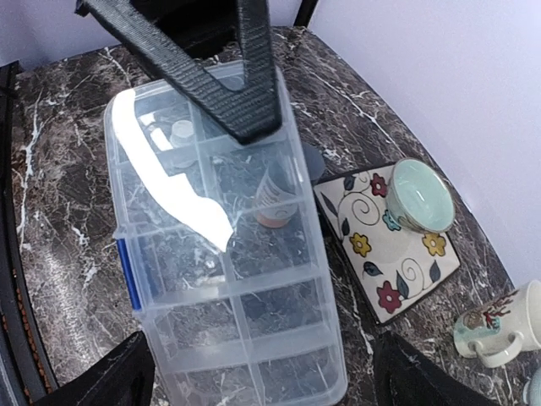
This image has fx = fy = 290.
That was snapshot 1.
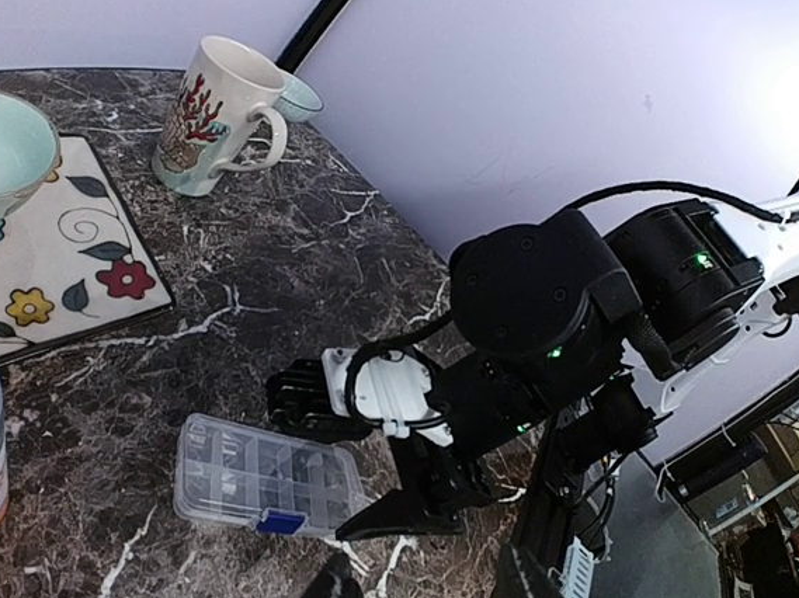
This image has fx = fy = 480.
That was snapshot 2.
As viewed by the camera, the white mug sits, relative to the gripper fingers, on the left.
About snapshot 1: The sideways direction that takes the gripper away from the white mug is left.
